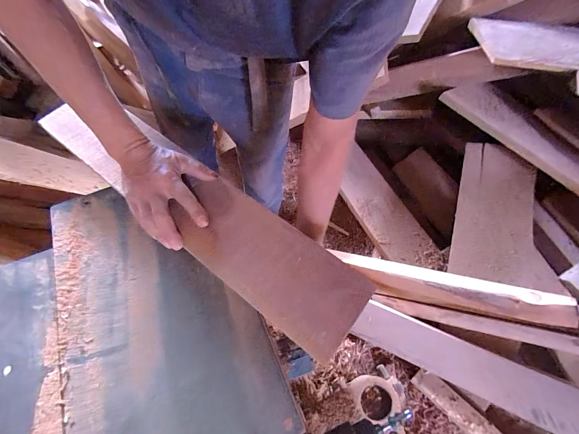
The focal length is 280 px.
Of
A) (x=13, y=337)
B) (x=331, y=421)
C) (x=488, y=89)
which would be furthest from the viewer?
(x=488, y=89)

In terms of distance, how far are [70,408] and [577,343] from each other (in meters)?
0.925

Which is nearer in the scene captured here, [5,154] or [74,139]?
[74,139]

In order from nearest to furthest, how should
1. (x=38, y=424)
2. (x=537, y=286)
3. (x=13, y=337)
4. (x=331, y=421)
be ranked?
(x=38, y=424), (x=13, y=337), (x=331, y=421), (x=537, y=286)

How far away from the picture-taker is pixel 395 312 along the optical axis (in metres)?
0.877

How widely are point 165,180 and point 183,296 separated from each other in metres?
0.173

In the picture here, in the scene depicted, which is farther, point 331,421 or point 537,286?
point 537,286

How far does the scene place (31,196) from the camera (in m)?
0.741

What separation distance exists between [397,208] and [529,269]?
0.415 m

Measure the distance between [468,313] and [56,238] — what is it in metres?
0.922

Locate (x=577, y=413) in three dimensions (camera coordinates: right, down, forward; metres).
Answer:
(0.642, 0.438, 0.633)

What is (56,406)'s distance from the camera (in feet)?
1.152

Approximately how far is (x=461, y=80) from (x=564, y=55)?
0.236 meters

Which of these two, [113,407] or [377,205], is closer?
[113,407]

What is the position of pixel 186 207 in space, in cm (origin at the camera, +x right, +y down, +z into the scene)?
(-15.2, -1.3, 41.6)

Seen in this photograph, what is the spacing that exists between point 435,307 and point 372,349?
231 mm

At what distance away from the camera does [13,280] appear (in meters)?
0.424

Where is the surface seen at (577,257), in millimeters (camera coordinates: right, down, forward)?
(826, 116, 815)

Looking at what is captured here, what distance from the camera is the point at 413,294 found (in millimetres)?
844

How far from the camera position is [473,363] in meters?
0.744

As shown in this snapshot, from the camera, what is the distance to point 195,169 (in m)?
0.441

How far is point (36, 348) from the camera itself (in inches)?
15.03

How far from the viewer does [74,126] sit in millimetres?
516
